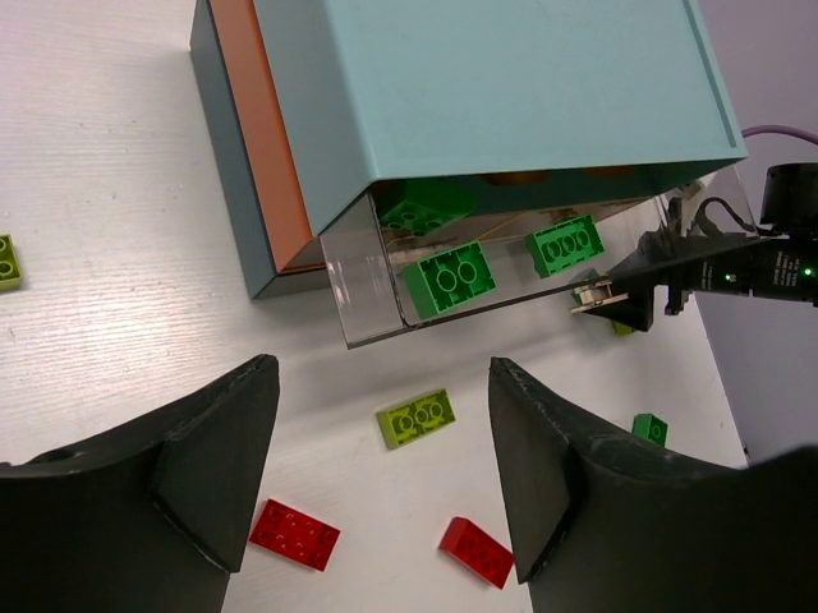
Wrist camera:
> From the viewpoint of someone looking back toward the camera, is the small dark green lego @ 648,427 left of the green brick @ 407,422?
yes
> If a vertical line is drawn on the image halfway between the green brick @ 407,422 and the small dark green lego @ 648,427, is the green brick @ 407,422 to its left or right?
left
